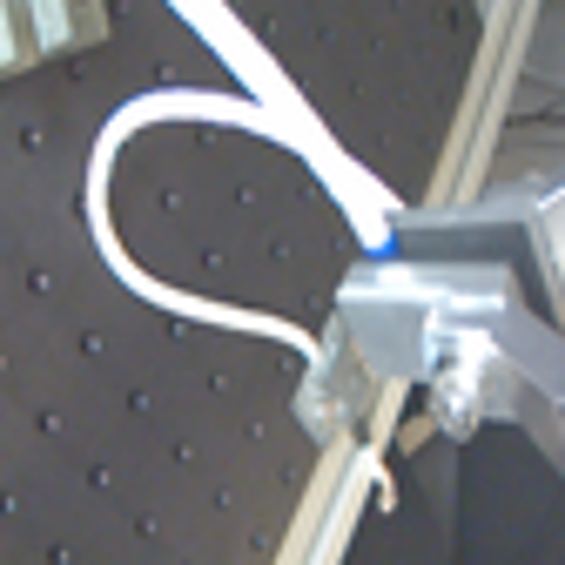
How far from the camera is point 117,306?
0.234 meters

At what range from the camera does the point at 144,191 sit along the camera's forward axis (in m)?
0.240

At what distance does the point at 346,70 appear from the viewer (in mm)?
308

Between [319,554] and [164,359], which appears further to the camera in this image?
[319,554]

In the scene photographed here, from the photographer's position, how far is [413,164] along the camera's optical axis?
34.0 centimetres

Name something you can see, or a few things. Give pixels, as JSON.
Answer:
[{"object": "cable", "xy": [158, 104]}]

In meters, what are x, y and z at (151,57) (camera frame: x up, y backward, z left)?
(0.059, -0.241, 0.045)

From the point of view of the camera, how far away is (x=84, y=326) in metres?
0.226

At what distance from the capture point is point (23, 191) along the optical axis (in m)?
0.211

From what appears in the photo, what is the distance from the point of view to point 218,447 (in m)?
0.264

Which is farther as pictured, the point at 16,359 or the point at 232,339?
the point at 232,339

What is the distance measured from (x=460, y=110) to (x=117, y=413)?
0.254 meters

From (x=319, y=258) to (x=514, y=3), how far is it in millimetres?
240

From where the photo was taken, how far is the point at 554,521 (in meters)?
0.798

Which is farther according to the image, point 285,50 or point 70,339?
point 285,50

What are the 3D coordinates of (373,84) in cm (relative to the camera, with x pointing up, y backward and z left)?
(6.8, -32.0, -4.2)

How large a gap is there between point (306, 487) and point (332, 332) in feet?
0.164

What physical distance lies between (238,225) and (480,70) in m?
0.217
